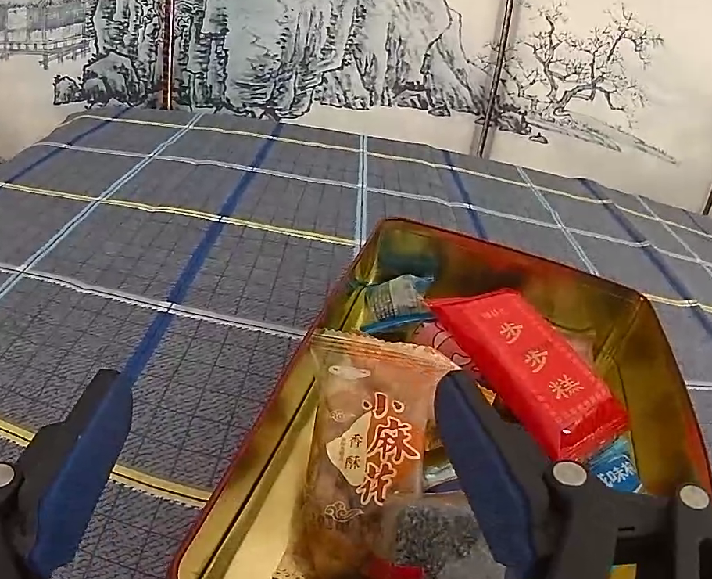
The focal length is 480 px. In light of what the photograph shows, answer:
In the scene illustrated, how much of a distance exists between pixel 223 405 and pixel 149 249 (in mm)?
143

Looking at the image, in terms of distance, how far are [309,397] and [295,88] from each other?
586 millimetres

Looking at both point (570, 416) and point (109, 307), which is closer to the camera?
point (570, 416)

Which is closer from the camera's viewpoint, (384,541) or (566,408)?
(384,541)

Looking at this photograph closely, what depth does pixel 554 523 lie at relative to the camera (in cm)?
7.0

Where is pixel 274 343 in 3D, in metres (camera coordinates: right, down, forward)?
(-0.042, 0.029, 0.250)

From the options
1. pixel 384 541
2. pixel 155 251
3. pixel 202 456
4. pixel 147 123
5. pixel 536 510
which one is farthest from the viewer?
pixel 147 123

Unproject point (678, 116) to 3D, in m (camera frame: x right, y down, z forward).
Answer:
(0.585, -0.281, 0.674)

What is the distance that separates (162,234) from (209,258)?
0.150 ft

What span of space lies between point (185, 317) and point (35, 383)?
90 mm

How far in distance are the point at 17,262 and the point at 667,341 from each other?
0.39m

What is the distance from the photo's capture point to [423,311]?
24.9 centimetres

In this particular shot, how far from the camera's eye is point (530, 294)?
0.28 meters

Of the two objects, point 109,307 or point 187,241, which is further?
point 187,241

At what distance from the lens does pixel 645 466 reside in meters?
0.20

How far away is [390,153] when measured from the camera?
1.785ft

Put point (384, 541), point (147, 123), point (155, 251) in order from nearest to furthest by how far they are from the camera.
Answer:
point (384, 541) → point (155, 251) → point (147, 123)

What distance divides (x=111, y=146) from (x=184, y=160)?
8.9 centimetres

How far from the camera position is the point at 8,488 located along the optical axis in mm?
59

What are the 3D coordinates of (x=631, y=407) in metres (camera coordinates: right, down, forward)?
(0.161, 0.070, 0.241)

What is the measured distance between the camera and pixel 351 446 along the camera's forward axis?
0.16 m

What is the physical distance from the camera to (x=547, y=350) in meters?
0.22

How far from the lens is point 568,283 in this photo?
273 millimetres
